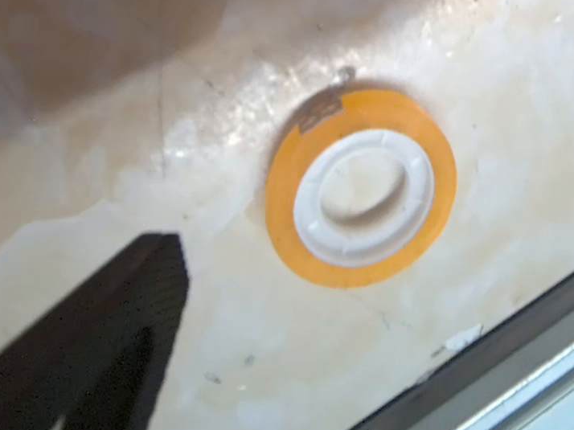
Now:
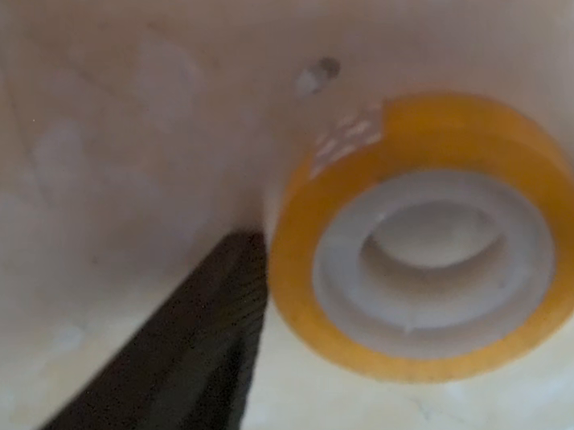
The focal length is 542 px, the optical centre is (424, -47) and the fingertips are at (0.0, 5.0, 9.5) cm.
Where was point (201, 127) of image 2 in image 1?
[271, 113]
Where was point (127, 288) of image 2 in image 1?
[203, 236]
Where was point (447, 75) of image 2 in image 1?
[412, 74]
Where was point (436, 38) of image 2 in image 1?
[408, 52]
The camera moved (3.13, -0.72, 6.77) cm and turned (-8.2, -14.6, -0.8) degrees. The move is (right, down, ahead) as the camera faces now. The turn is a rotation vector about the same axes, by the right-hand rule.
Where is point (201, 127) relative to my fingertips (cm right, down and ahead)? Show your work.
Match in image 1: (271, 113)
Lens distortion: small
Without the rotation = (271, 113) rotated by (8.2, 14.6, 0.8) degrees = (414, 26)
Parallax in x = 414 - 201 = 213 px
Pixels from centre = 414 - 424 = -10 px
Depth = (focal length * move right - pixels from centre * move ahead) / parallax = (542 * 3.13 - (-10) * 6.77) / 213 = (1696.46 - (-67.7)) / 213 = 1764.16 / 213 = 8.3 cm
Right of the camera ~ -3.4 cm
Down from the camera ~ 2.5 cm
From the fingertips = (right, down, depth) - fingertips = (-3.4, 2.5, 8.3) - (0.0, 5.0, 9.5) = (-3.4, -2.5, -1.2) cm
If I closed now, would that point be between the fingertips? no
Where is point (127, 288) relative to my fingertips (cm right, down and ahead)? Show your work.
Match in image 1: (203, 236)
Lens distortion: small
Without the rotation = (203, 236) rotated by (8.2, 14.6, 0.8) degrees = (357, 127)
Parallax in x = 357 - 127 = 230 px
Pixels from centre = 357 - 424 = -67 px
Depth = (focal length * move right - pixels from centre * move ahead) / parallax = (542 * 3.13 - (-67) * 6.77) / 230 = (1696.46 - (-453.59)) / 230 = 2150.05 / 230 = 9.3 cm
Right of the camera ~ -5.1 cm
Down from the camera ~ 5.4 cm
From the fingertips = (right, down, depth) - fingertips = (-5.1, 5.4, 9.3) - (0.0, 5.0, 9.5) = (-5.1, 0.4, -0.2) cm
If I closed now, would that point be between the fingertips? no
